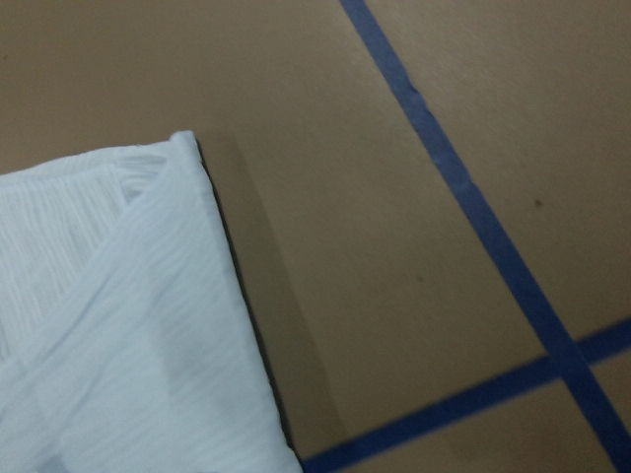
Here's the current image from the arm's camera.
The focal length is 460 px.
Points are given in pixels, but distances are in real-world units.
Can you measure point (608, 452) to point (441, 240)? A rough figure will do. -> 10 centimeters
Can you measure point (31, 156) to point (449, 213)? A rough figure will do. -> 26 centimeters
Can you measure point (418, 16) to point (387, 373)? A rough figure will do. -> 16 centimeters
I'd like to know which is nearer the camera: point (387, 373) or point (92, 198). -> Point (387, 373)
distance from camera to point (441, 240)? A rough figure will do. -> 19 centimeters
Checking: how far is point (608, 452) from my camera right now? A rough figure will do. -> 16 centimeters
Which one is less deep in the scene, point (31, 156) or point (418, 16)? -> Point (418, 16)
